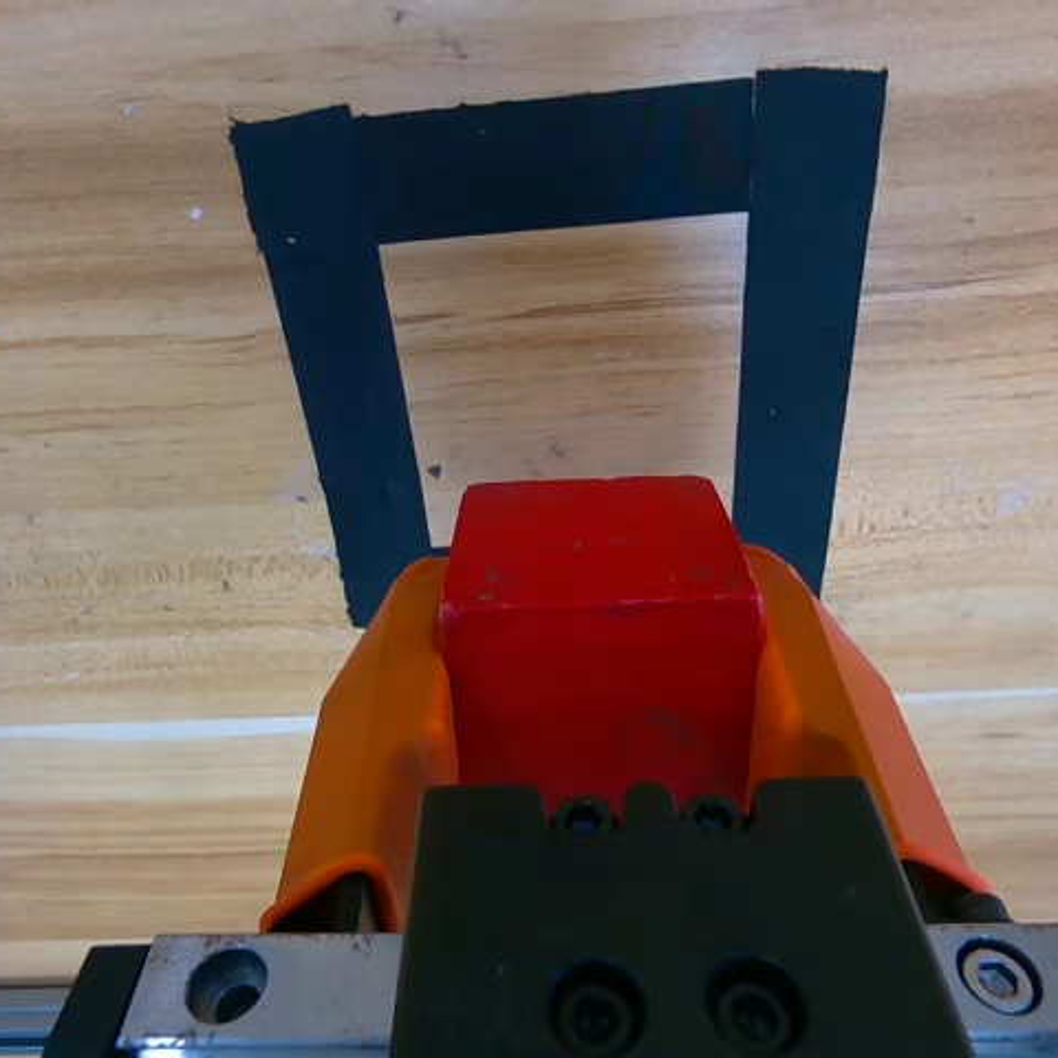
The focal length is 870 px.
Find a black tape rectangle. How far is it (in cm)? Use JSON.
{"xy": [649, 153], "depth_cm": 13.8}
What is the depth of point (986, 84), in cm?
13.1
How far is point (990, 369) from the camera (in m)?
0.16
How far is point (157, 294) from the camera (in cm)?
15.3
